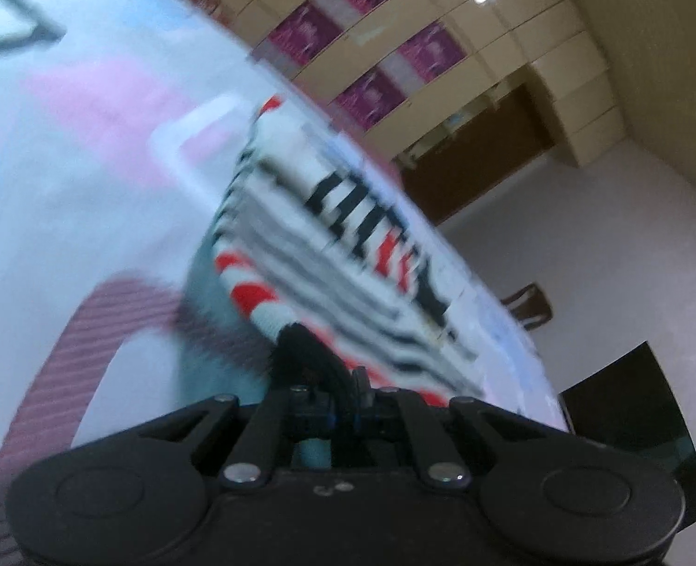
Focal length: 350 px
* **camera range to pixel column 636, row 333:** 1.89 meters
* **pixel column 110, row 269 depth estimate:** 0.12 meters
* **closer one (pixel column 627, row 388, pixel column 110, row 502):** pixel column 110, row 502
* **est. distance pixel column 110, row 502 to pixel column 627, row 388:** 2.48 meters
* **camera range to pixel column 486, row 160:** 3.23 meters
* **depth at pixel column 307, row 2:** 1.89 meters
